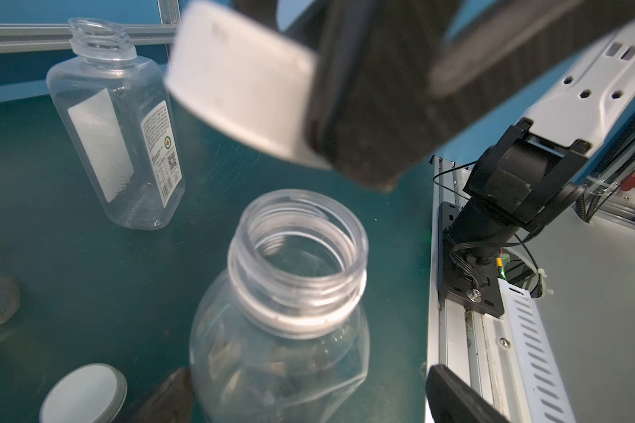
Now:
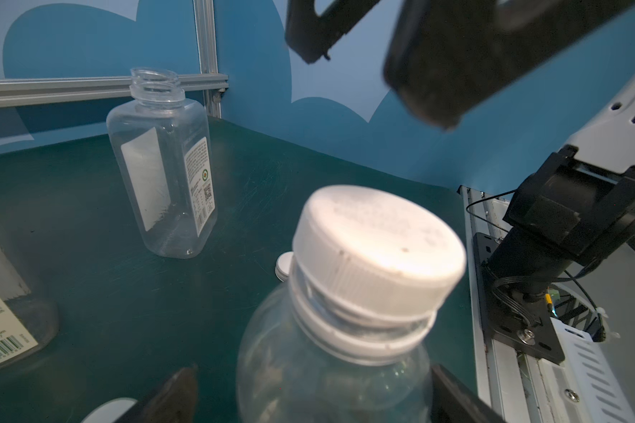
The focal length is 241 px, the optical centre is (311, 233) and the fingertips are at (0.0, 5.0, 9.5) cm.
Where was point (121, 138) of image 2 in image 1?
[66, 100]
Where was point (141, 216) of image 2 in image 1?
[100, 186]
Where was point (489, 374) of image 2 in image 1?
[439, 328]
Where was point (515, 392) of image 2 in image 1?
[459, 342]
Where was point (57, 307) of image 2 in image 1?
[16, 281]
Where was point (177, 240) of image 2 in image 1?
[143, 212]
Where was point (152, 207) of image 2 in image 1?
[111, 177]
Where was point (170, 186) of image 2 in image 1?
[130, 155]
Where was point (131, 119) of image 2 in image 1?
[76, 79]
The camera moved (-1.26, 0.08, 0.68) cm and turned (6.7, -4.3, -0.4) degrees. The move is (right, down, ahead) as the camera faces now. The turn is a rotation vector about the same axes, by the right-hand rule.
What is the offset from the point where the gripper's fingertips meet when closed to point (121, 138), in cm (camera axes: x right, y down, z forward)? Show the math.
Same point in image 1: (66, 100)
Lens distortion: small, but non-square pixels can throw off triangulation
Depth ~ 18.3 cm
Right of the camera ~ -14.4 cm
Down from the camera ~ -6.8 cm
Offset = (right, down, depth) - fingertips = (-14.4, -6.8, 18.3) - (0.0, 5.0, 9.5) = (-14.4, -11.8, 8.8) cm
Would closing now pinch that exact spot? no
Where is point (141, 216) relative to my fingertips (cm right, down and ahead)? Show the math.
Same point in image 1: (100, 186)
Lens distortion: small
Corrected for the turn = (100, 186) rotated by (-6.7, 4.3, 0.4) degrees = (133, 215)
Shift in x = 133 - 141 = -8 px, too small to triangulate
Depth ~ 22.5 cm
Right of the camera = (x - centre x) * depth / focal length = (141 - 311) * 22.5 / 241 = -15.9 cm
Down from the camera = (y - centre y) * depth / focal length = (216 - 233) * 22.5 / 241 = -1.6 cm
Offset = (right, down, depth) - fingertips = (-15.9, -1.6, 22.5) - (0.0, 5.0, 9.5) = (-15.9, -6.6, 13.0) cm
Would closing now pinch that exact spot? no
